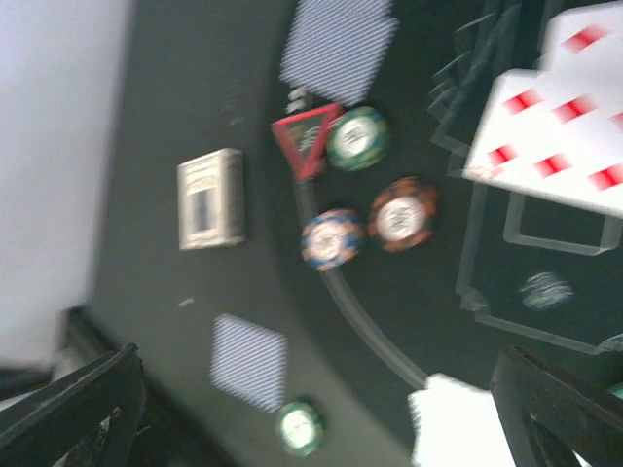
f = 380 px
Next target the card near (x=582, y=41): what gripper-frame move gets the fingertips there, in centimetres? Answer: 13.9 centimetres right, 7.7 centimetres up, 15.3 centimetres forward
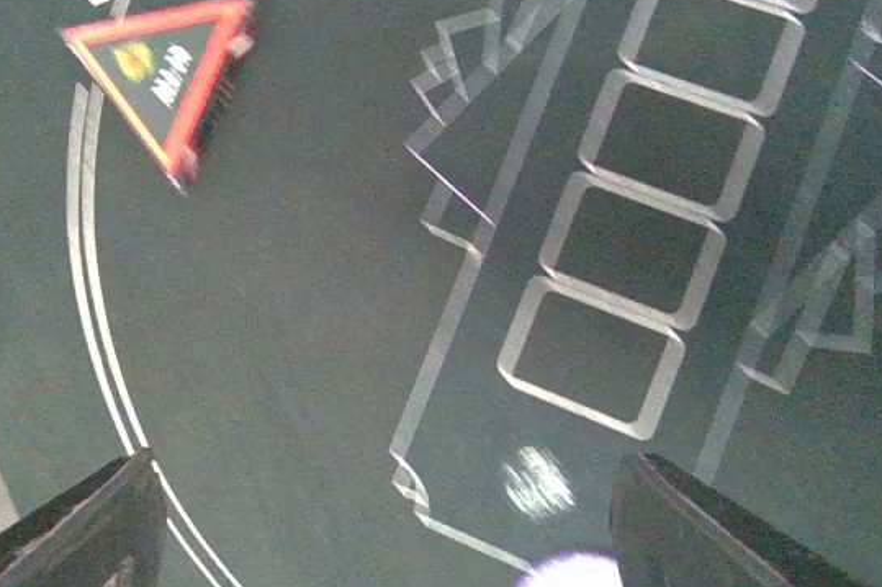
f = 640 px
Next target the red triangle marker near (x=159, y=62): what gripper-frame move gets the fingertips there, in centimetres? Answer: 7.4 centimetres left, 4.0 centimetres up, 14.5 centimetres forward
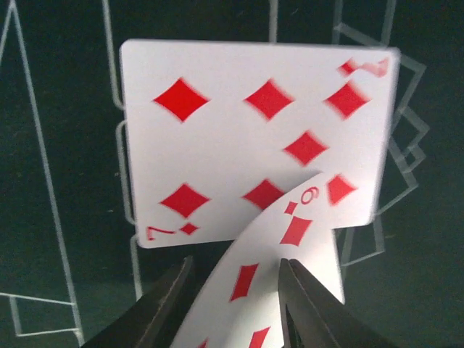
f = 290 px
Next target the card near (x=234, y=122): what gripper-frame move gets the fingertips there, in centimetres? Answer: 0.1 centimetres left, 4.8 centimetres up, 1.3 centimetres forward
